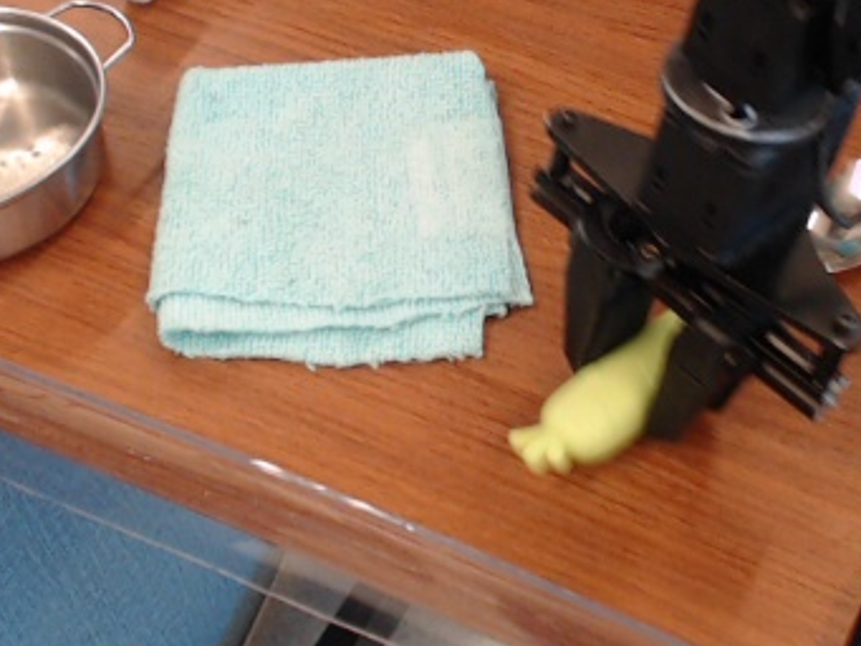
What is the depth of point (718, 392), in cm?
38.6
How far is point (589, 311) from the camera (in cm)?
40.7
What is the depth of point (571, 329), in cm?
41.7
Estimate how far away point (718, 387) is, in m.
0.385
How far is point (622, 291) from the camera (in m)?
0.415
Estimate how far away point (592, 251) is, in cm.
39.5
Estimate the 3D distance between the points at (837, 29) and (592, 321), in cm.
12.5
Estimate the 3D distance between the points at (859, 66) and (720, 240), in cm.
5.6
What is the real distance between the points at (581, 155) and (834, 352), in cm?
8.2
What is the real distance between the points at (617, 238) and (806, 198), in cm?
5.0
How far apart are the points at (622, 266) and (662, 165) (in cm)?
3.9
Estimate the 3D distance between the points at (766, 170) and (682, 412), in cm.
7.7
